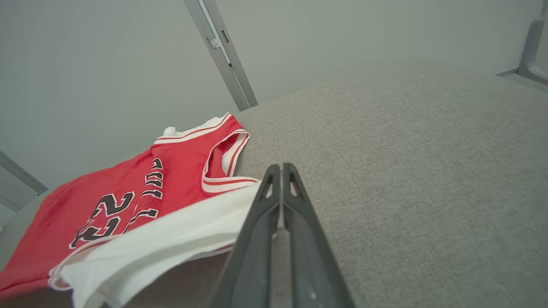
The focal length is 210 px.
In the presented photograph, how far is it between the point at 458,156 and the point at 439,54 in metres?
0.717

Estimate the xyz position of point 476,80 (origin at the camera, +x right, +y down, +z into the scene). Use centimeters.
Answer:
(27.9, -10.0, 27.9)

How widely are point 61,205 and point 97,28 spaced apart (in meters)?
0.533

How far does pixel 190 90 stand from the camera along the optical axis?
71.8 cm

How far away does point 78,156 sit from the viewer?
2.729ft

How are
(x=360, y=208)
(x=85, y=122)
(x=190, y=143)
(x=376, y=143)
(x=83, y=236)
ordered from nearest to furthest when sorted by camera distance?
(x=360, y=208) < (x=376, y=143) < (x=83, y=236) < (x=190, y=143) < (x=85, y=122)

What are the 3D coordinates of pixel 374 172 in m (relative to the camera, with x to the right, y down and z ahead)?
(0.100, 0.020, 0.208)

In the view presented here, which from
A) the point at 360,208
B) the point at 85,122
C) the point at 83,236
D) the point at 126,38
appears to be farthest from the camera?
the point at 85,122

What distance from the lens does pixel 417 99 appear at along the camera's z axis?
0.281 metres

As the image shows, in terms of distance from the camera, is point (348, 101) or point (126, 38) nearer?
point (348, 101)

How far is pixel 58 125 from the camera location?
747 millimetres

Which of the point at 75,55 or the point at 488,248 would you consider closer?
the point at 488,248

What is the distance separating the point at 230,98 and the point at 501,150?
0.698 meters

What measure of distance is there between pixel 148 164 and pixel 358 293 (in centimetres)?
36.3

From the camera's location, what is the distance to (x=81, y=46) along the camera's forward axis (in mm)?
613

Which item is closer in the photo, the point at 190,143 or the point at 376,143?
the point at 376,143

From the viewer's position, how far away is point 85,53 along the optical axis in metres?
0.626

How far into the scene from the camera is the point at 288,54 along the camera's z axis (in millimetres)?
677

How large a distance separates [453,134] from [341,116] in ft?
0.421

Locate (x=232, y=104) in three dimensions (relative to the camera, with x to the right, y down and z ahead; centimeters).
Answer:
(-15.0, -17.5, 76.0)

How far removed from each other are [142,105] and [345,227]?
0.798 metres

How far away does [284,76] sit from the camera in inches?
28.32

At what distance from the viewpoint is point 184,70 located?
679 millimetres
